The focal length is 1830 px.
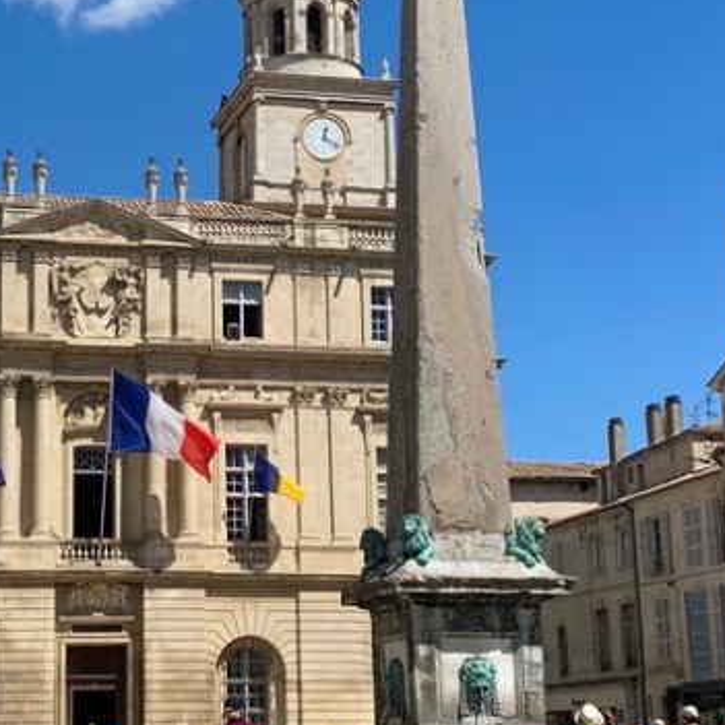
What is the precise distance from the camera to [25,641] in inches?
1757

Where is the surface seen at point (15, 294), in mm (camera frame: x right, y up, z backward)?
(-8843, 1730, -47089)

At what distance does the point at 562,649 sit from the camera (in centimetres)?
5855

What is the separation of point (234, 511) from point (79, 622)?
5033 mm

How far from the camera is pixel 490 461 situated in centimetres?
1915

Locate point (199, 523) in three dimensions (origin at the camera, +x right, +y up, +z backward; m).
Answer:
(-4.15, -4.11, -46.71)

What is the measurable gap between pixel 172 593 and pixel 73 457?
4.32 meters

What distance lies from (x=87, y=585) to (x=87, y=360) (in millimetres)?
5789

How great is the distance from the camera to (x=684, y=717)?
23.2 meters

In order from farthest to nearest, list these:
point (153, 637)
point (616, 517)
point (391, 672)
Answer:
point (616, 517) > point (153, 637) > point (391, 672)

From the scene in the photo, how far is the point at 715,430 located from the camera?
169ft

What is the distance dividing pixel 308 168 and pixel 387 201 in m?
3.05

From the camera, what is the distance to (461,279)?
63.8ft

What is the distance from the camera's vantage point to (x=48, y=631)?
44.8 meters

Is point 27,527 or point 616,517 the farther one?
point 616,517

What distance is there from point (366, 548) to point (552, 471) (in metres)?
42.6

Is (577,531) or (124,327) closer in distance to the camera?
(124,327)

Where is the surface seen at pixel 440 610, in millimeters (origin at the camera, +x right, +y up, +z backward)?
(791, -2499, -18386)

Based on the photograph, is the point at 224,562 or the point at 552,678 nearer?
the point at 224,562

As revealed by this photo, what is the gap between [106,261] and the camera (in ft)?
157

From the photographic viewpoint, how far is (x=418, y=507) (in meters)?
18.8

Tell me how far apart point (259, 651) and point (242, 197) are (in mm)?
18328

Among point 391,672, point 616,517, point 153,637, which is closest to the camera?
point 391,672
